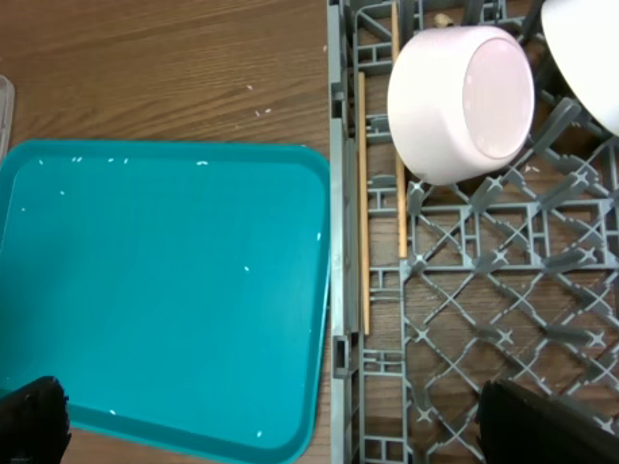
- To bring the large teal tray seen at <152, 283> to the middle of the view, should the image content be dragged left or right?
- right
- Looking at a transparency of this image from the side where it reads correctly, is the large teal tray seen at <152, 283> to the left or right?
- left
- Would cropping away the left half of this picture keep the white cup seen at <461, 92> in view?
- yes
